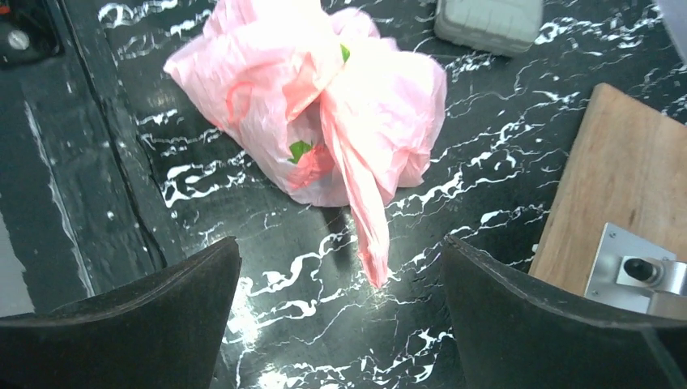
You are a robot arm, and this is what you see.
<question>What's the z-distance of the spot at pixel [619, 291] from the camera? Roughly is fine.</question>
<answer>41cm.</answer>
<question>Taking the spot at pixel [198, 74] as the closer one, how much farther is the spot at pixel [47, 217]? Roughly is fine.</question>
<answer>5cm.</answer>
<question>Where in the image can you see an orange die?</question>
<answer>No orange die in this image.</answer>
